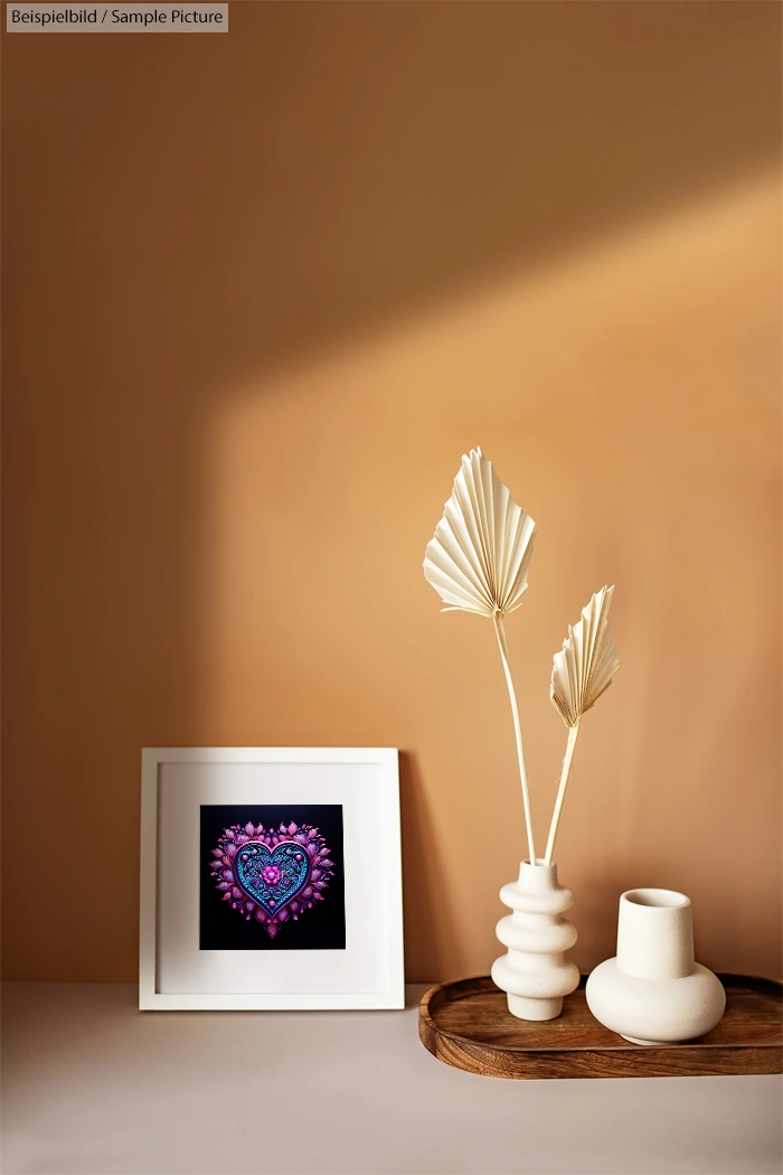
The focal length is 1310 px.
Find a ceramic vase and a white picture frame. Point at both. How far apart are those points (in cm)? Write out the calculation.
Ceramic vase: pixel (536, 943), depth ≈ 121.1 cm
White picture frame: pixel (186, 879), depth ≈ 132.0 cm
Gap in the image plane ≈ 34.2 cm
Depth gap = 132.0 - 121.1 = 10.9 cm
Straight-line distance = √(gap in the image plane² + depth gap²) = √(34.2² + 10.9²) = 35.9 cm
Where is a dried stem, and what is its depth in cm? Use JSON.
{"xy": [517, 727], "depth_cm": 125.0}
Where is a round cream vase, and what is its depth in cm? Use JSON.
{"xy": [656, 974], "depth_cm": 117.9}
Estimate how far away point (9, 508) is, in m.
1.354
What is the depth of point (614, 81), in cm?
134.3
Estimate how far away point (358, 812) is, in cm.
132.6
